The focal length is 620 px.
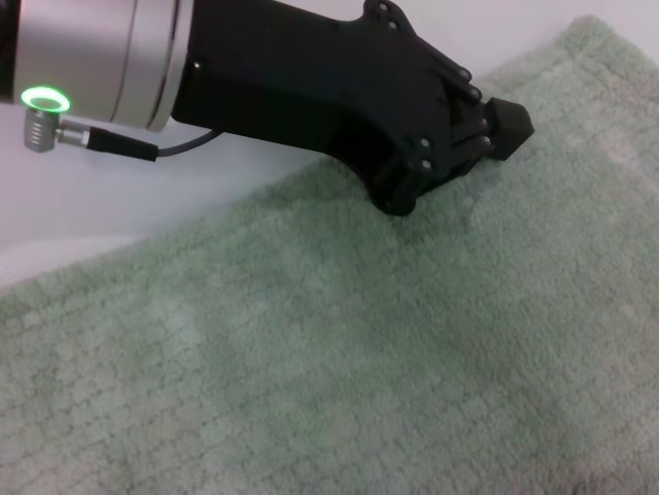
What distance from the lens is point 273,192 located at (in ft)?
0.873

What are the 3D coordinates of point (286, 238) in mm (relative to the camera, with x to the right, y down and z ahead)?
(-20, -4, 255)

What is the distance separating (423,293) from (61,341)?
0.137 metres

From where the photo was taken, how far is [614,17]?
1.056 ft

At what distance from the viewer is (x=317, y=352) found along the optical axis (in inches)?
9.09

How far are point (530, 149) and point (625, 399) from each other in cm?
11.3

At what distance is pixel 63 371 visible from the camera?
0.747 ft

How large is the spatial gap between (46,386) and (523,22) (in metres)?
0.275

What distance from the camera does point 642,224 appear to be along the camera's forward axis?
0.850 ft

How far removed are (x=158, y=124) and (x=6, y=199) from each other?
0.104m

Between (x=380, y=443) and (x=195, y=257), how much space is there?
10.2 centimetres

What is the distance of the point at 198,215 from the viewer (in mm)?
261

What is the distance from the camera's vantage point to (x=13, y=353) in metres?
0.231

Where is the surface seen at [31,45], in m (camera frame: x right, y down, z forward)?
(-0.084, -0.056, 0.173)

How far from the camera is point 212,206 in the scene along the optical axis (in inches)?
10.38

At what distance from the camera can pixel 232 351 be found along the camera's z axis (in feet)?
0.758

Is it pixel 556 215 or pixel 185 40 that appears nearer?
pixel 185 40

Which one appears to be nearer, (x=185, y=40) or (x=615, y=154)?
(x=185, y=40)

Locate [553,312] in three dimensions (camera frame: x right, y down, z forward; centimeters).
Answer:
(8.3, 2.4, 23.9)
